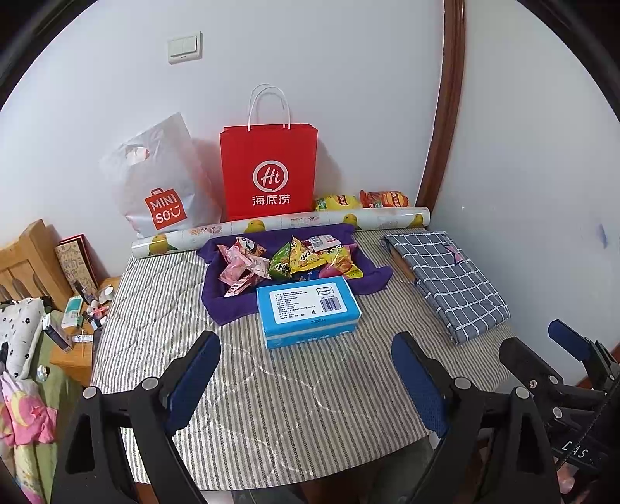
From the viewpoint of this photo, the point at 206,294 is 0.396 m away.
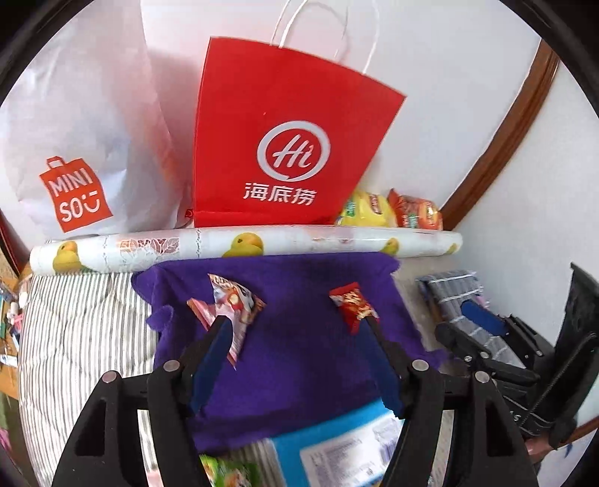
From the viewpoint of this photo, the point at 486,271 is 0.510 m away.
